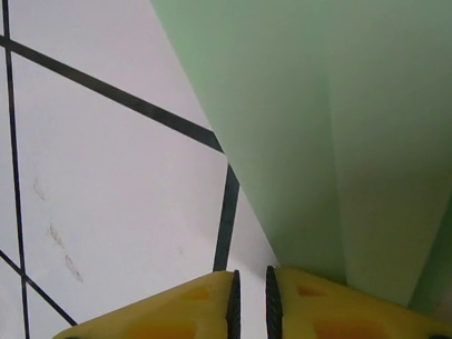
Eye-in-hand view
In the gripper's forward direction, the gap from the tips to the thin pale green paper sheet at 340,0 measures 0.01 meters.
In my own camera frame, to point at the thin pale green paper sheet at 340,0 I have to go up.
